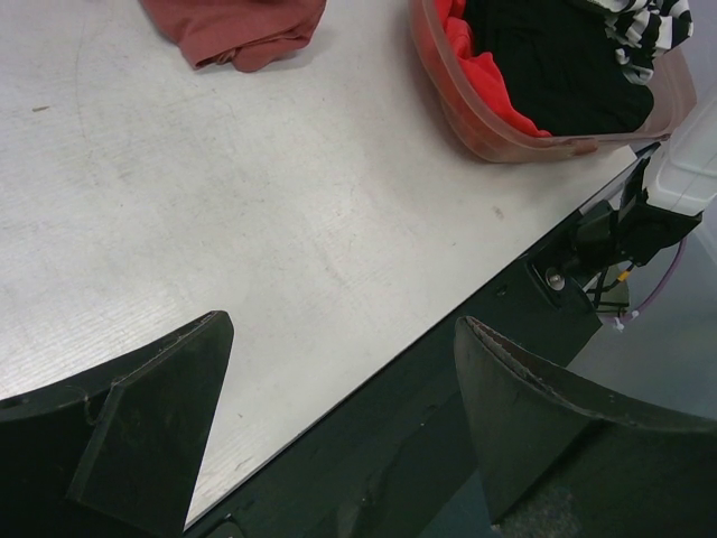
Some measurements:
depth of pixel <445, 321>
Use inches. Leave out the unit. 18.2
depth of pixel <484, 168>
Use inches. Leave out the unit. 21.6
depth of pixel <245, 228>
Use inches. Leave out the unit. 15.9
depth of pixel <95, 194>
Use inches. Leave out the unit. 14.1
